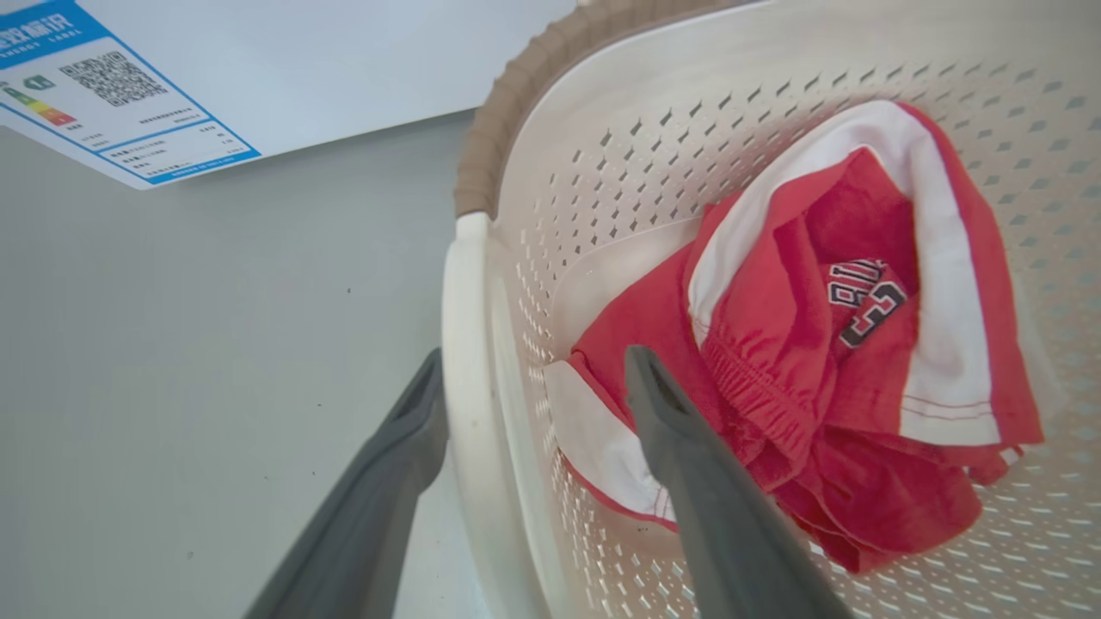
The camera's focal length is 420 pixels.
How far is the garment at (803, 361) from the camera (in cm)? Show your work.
Physical size ≈ 17.7 cm
Edges: (701, 224), (939, 543)
Size in pixels = √((939 − 701)² + (543 − 224)²) = 398 px
Depth = focal length × physical size / size in pixels = 420 × 17.7 / 398 = 18.7 cm
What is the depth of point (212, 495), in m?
0.251
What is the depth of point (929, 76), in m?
0.172
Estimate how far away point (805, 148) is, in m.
0.181
